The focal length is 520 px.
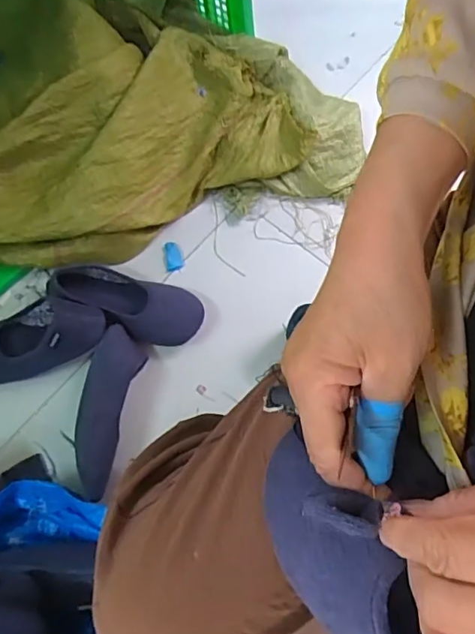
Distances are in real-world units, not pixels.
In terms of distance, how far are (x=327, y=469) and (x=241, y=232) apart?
709mm

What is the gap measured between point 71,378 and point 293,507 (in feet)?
2.04

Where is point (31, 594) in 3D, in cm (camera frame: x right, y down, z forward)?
(-23.8, 32.4, 62.6)

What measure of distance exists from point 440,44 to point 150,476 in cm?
32.9

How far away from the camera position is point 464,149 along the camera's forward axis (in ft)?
0.88

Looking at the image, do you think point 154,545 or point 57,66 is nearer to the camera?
point 154,545

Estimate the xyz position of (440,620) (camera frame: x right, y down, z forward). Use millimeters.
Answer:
(77, 115, 191)

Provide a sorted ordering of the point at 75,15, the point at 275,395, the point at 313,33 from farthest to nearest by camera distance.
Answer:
the point at 313,33 → the point at 75,15 → the point at 275,395

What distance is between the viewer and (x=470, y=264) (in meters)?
0.30

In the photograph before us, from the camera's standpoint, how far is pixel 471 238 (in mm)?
304

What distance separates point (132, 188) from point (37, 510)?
1.639 feet

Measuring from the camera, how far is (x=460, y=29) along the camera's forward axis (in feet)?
0.84

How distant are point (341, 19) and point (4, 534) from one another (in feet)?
3.62

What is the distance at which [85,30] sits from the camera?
0.84 metres

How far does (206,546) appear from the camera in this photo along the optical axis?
0.30 meters

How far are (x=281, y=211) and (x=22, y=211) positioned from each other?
1.378 ft

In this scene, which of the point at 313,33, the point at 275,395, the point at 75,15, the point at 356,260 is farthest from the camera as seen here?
the point at 313,33

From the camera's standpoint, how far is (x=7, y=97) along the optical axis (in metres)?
0.84

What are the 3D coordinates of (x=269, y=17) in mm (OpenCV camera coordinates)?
(65, -595, 1024)

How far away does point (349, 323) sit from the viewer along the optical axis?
23.3 centimetres

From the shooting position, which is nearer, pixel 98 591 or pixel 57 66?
pixel 98 591

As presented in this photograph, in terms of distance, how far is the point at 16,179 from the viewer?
85.3cm
